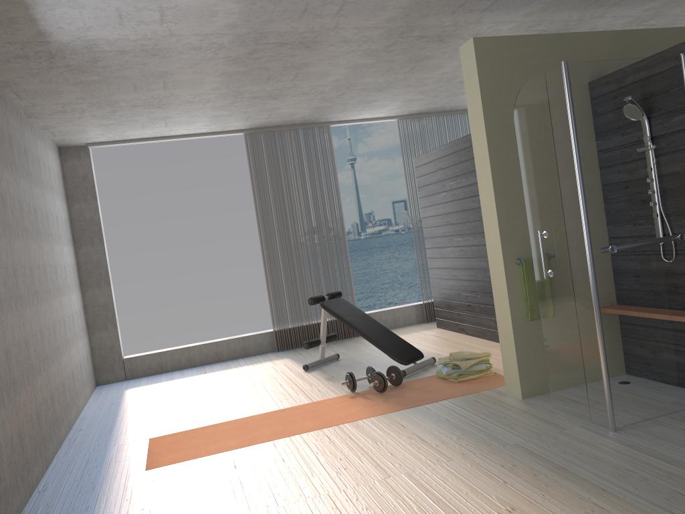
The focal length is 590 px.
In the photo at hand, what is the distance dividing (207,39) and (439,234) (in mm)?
3808

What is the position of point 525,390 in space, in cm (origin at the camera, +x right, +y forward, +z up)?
(127, 413, -93)

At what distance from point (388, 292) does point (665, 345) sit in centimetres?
3390

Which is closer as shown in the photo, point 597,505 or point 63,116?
point 597,505

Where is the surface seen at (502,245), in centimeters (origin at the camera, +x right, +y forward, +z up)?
(110, 409, 8)

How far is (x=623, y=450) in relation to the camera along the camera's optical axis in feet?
10.0

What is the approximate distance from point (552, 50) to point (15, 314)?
4.09 metres

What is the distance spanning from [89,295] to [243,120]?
268cm

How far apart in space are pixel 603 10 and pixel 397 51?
1631 millimetres

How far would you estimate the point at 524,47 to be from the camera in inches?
163

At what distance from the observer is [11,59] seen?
3.91 metres

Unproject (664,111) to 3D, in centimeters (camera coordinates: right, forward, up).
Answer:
(186, 343, 84)

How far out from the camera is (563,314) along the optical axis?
358 cm

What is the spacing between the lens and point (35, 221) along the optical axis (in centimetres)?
493

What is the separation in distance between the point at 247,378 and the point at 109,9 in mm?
3834

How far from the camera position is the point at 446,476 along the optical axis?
3.05 meters

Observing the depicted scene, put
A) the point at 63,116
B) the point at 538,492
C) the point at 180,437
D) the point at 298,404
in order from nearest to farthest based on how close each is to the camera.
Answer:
the point at 538,492
the point at 180,437
the point at 298,404
the point at 63,116

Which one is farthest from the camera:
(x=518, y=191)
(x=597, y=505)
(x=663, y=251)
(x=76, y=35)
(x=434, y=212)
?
(x=434, y=212)

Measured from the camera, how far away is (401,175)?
120 feet

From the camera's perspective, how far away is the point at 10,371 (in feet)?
11.8

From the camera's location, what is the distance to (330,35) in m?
4.32

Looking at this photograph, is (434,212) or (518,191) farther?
(434,212)

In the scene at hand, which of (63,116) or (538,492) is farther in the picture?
(63,116)
